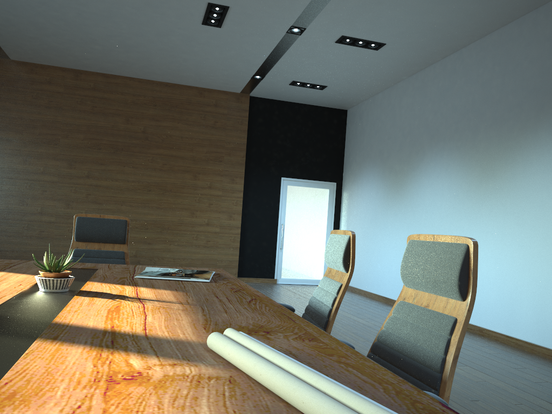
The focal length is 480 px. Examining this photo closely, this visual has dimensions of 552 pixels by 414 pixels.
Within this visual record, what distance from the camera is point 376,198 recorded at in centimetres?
855

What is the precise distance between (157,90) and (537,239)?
6.84 meters

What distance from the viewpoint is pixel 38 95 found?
8.37m

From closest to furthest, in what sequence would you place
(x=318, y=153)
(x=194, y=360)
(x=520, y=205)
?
(x=194, y=360) → (x=520, y=205) → (x=318, y=153)

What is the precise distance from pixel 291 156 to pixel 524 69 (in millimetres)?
5046

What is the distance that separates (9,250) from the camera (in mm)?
8282

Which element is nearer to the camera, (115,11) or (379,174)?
(115,11)

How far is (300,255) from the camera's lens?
9.86 m

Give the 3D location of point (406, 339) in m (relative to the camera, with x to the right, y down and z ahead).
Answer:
(0.46, 0.39, 1.69)

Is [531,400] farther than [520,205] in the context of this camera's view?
No

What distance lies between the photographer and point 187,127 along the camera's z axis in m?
9.07

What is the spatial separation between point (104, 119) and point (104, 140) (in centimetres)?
38

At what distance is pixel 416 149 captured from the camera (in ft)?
24.3

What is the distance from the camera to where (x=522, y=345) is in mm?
5085

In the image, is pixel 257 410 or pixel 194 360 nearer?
pixel 257 410

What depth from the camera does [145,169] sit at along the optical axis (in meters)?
8.88

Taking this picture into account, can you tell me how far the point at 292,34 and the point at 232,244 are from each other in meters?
4.29

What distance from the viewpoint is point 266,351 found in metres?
1.00

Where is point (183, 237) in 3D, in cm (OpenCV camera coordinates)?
(-177, 16, 908)

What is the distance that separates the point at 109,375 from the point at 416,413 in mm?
576

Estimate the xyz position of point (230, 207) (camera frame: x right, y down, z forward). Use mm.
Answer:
(-889, -415, 9316)

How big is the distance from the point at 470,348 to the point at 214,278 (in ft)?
11.2

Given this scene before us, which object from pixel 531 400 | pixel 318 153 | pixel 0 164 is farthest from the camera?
pixel 318 153
